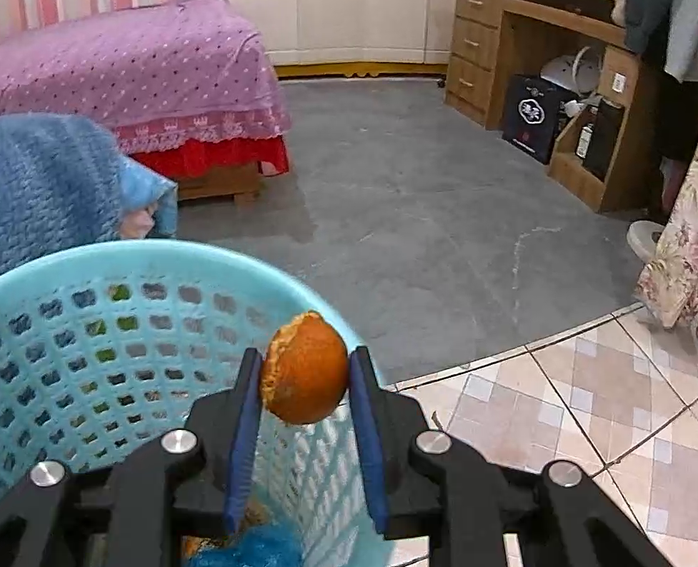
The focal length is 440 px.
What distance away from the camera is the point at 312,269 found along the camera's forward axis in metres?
1.03

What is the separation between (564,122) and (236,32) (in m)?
1.27

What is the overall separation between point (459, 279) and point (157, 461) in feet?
3.30

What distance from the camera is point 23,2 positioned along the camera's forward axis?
182.0cm

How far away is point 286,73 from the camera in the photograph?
225.4 cm

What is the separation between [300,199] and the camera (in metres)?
1.27

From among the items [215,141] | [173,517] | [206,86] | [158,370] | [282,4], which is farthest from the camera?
[282,4]

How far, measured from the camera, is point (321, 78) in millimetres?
2334

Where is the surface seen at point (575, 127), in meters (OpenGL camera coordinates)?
(0.857, 0.553, -1.409)

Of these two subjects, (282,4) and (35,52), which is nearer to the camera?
(35,52)

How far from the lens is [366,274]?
102.4 centimetres

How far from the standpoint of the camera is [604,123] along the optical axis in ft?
4.01

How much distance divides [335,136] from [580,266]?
1.05 meters

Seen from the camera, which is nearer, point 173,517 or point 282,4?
point 173,517

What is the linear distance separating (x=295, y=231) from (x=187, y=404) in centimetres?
87.8

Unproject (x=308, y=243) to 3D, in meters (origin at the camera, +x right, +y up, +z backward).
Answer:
(-0.101, 0.102, -1.105)

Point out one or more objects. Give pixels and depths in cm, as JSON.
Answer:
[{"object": "orange peel", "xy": [307, 369], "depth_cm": 11.5}]

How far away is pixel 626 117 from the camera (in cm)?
110.8
